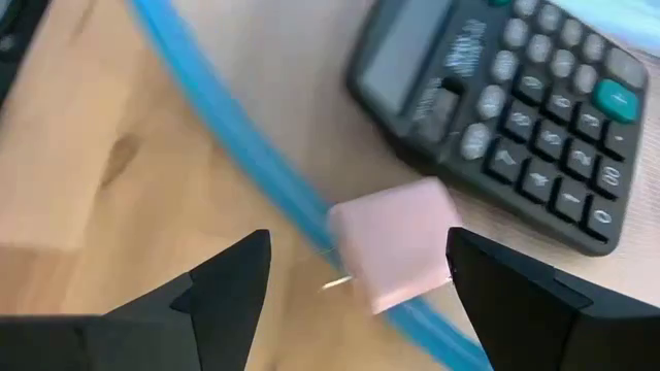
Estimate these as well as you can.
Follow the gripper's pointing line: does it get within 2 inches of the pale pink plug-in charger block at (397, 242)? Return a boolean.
True
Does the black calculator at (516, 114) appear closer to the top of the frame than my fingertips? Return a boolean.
True
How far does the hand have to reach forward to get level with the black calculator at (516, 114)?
6.2 centimetres
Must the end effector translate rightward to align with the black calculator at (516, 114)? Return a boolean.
True
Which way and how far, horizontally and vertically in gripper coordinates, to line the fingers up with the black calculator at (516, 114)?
Right: 7.6 centimetres, up: 3.2 centimetres
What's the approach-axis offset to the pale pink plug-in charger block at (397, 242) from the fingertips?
2.0 centimetres
